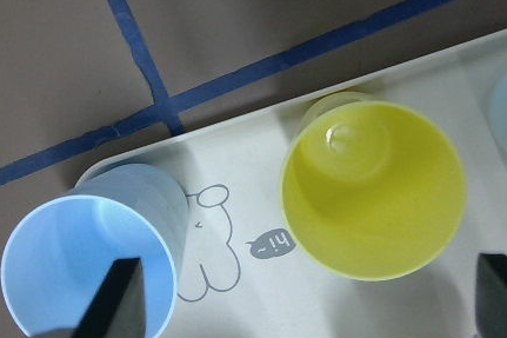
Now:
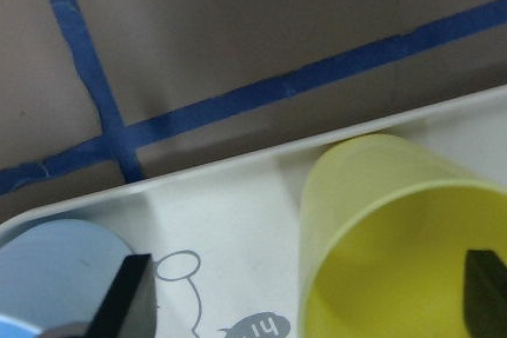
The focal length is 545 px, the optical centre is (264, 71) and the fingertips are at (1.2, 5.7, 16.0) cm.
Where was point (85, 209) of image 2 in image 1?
[145, 155]
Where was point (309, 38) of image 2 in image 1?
[295, 27]
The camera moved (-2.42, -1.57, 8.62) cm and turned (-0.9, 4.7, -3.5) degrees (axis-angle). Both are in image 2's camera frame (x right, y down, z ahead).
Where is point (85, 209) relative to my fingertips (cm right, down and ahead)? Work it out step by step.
Match in image 1: (145, 155)
Lens distortion: small
Without the rotation = (145, 155) rotated by (0.9, -4.7, 3.5) degrees = (93, 139)
Shift in y = 139 - 209 = -70 px
Pixels from centre = 139 - 71 = 68 px
Depth = (focal length · move down - pixels from centre · move ahead) / shift = (545 · (-1.57) - 68 · 8.62) / (-70) = (-855.65 - 586.16) / (-70) = -1441.81 / (-70) = 20.6 cm
Right of the camera = (x - centre x) · depth / focal length = (85 - 264) · 20.6 / 545 = -6.8 cm
Down from the camera = (y - centre y) · depth / focal length = (209 - 71) · 20.6 / 545 = 5.2 cm
Offset = (right, down, depth) - fingertips = (-6.8, 5.2, 20.6) - (1.2, 5.7, 16.0) = (-8.0, -0.5, 4.6) cm
Between the fingers? no
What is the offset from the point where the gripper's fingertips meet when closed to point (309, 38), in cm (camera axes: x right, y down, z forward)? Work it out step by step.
Match in image 1: (295, 27)
Lens distortion: small
Without the rotation = (295, 27) rotated by (0.9, -4.7, 3.5) degrees = (253, 19)
Shift in x = 253 - 309 = -56 px
Pixels from centre = 253 - 264 = -11 px
Depth = (focal length · move right - pixels from centre · move ahead) / shift = (545 · (-2.42) - (-11) · 8.62) / (-56) = (-1318.9 - (-94.82)) / (-56) = -1224.08 / (-56) = 21.9 cm
Right of the camera = (x - centre x) · depth / focal length = (309 - 264) · 21.9 / 545 = 1.8 cm
Down from the camera = (y - centre y) · depth / focal length = (38 - 71) · 21.9 / 545 = -1.3 cm
Offset = (right, down, depth) - fingertips = (1.8, -1.3, 21.9) - (1.2, 5.7, 16.0) = (0.6, -7.0, 5.9) cm
Between the fingers? no
